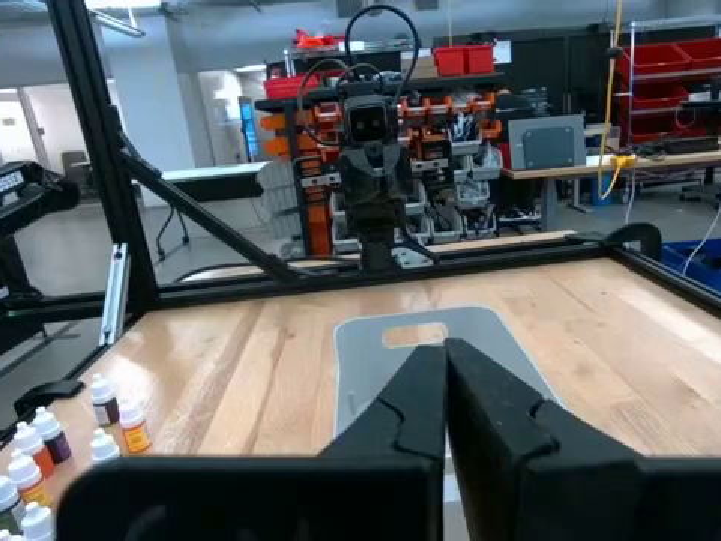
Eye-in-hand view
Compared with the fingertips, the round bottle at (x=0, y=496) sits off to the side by 27.4 centimeters to the left.
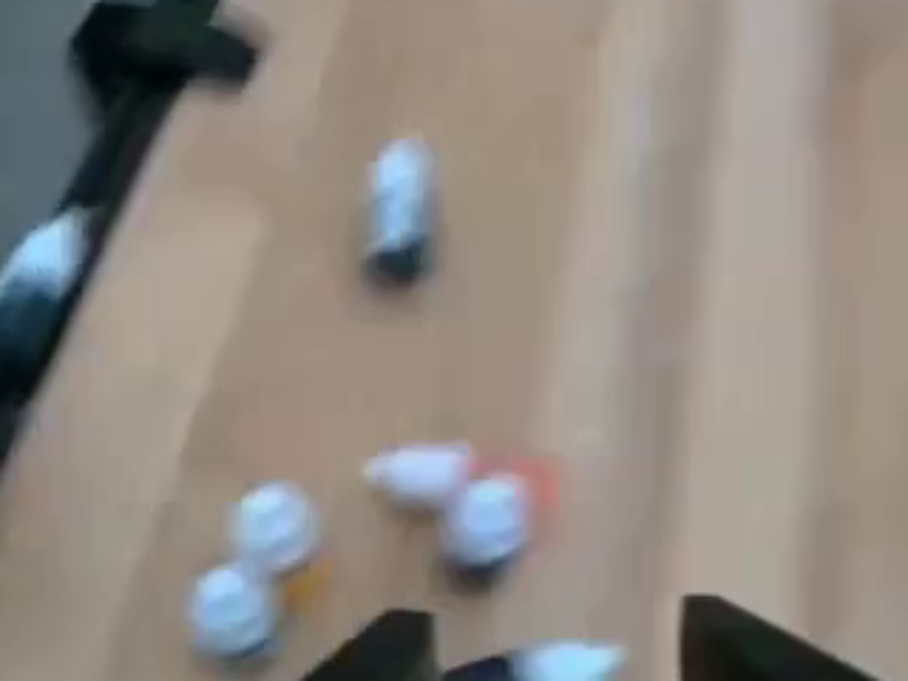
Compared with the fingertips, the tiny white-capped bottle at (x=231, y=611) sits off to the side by 6.3 centimeters to the left.
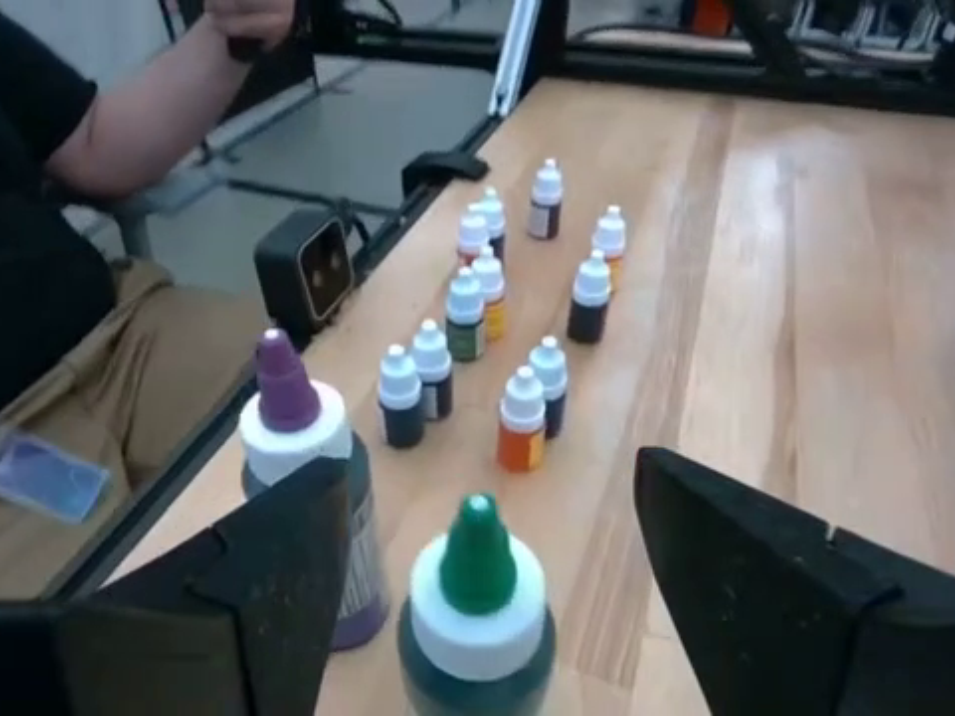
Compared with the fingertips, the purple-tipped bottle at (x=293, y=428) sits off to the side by 4.5 centimeters to the left.
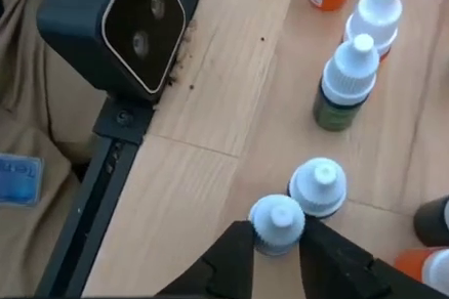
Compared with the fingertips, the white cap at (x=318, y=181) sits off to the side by 1.0 centimeters to the right.
